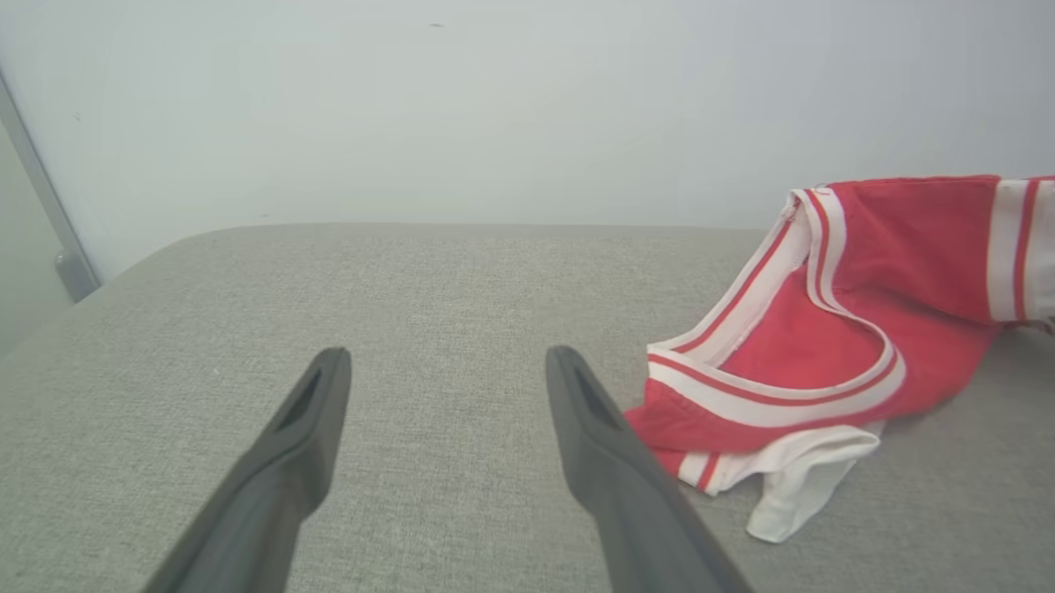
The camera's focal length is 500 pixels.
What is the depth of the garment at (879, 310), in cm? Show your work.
Actual span: about 12.0 cm
Endpoints: (808, 188), (934, 404)
Span in the image = sqrt((934 - 808)^2 + (404 - 188)^2) = 250 px
Depth = focal length * actual span / span in the image = 500 * 12.0 / 250 = 24.0 cm
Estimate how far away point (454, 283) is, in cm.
36.8
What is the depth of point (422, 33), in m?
0.57
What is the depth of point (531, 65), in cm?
57.1
